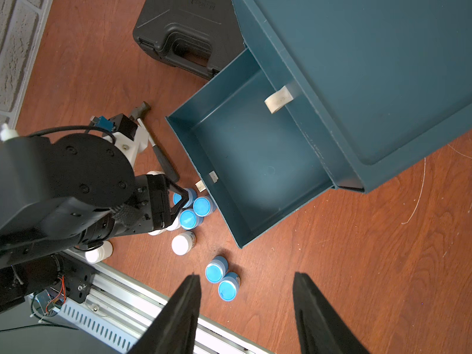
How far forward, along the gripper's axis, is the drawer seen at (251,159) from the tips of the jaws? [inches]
10 inches.
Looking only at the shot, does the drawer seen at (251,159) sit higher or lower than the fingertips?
Higher.
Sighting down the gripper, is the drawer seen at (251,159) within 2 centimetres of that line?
No.
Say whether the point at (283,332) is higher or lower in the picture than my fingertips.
Lower.
